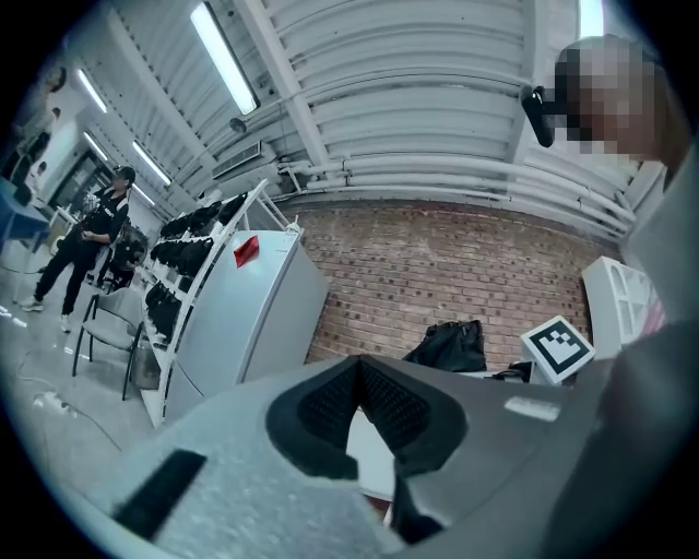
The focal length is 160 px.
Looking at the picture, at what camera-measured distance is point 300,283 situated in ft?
2.78

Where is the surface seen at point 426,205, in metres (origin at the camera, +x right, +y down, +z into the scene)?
(0.694, -0.670, 1.439)

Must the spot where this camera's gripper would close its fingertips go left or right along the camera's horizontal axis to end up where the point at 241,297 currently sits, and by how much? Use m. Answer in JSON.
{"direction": "left", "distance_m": 0.506}

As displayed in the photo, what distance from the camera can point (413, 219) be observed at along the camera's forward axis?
139.5 cm

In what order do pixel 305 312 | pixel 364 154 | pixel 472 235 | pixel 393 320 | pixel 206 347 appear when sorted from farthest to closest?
pixel 364 154
pixel 472 235
pixel 393 320
pixel 305 312
pixel 206 347

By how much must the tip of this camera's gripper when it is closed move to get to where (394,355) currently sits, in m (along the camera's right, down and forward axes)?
(0.244, 0.444, 0.835)

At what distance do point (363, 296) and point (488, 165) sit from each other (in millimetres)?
1422

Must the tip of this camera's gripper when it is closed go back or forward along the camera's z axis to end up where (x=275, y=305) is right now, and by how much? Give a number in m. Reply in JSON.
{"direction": "forward", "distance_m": 0.573}

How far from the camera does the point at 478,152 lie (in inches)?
44.16

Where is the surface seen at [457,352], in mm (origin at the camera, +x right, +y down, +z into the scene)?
(130, 97, 178)

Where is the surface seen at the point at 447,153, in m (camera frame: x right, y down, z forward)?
(0.908, -1.195, 1.261)

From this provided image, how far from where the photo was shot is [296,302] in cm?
83.6

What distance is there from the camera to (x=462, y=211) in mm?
1305

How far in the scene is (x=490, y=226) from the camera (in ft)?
3.81

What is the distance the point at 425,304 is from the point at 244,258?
1108 millimetres

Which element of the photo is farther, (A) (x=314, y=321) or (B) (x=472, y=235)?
(B) (x=472, y=235)

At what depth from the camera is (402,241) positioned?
1.31 m

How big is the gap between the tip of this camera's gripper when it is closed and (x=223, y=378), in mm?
744

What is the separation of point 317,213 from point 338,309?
1.17m

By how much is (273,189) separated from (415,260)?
6.358 ft

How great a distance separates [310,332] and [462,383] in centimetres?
107.3

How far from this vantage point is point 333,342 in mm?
1076

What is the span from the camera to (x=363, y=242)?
141.1 centimetres

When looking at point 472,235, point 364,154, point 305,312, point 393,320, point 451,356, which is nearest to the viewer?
point 451,356

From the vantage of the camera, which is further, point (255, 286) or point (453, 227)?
point (453, 227)

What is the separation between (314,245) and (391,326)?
3.384ft
